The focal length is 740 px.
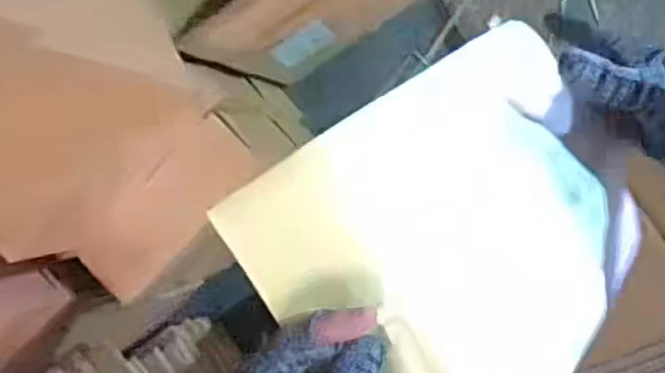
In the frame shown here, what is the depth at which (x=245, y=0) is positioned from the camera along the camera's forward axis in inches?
46.16

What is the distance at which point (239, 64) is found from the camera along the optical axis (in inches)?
47.60

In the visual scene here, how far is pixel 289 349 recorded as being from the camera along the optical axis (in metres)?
0.400

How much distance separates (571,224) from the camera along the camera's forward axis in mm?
481

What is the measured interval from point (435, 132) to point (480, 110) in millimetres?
39

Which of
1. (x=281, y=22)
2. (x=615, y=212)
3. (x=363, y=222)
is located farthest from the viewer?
(x=281, y=22)

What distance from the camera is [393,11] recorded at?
4.779 feet

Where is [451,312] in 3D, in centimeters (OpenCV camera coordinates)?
(7.1, 7.5, 43.3)

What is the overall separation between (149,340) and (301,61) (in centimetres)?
59.2

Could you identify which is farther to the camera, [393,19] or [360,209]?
[393,19]

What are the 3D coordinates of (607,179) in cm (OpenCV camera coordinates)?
(19.6, -0.6, 50.8)

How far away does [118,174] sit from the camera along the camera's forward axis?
42.65 inches

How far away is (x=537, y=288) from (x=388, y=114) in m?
0.149

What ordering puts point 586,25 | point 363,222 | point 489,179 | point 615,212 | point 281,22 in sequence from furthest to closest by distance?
point 586,25, point 281,22, point 615,212, point 489,179, point 363,222

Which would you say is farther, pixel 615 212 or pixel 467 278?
pixel 615 212

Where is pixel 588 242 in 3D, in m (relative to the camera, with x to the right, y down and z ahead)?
(0.173, 0.038, 0.483)

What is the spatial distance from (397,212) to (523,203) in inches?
3.79

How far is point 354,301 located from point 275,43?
899 millimetres

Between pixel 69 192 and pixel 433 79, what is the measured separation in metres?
0.718

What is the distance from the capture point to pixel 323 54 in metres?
1.378

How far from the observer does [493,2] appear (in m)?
1.483

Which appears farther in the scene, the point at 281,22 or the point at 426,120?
the point at 281,22

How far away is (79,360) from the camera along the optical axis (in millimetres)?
1293
